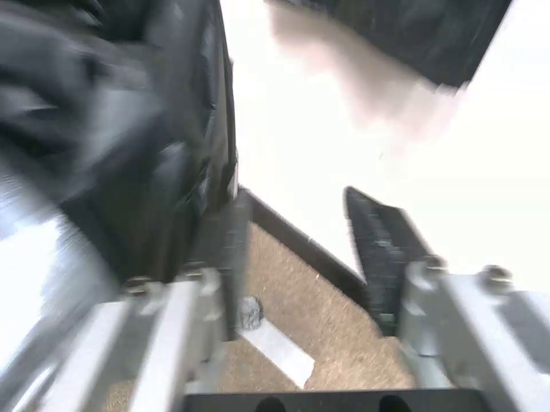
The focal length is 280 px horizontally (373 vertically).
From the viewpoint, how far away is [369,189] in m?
0.517

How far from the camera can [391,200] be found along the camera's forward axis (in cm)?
50.3
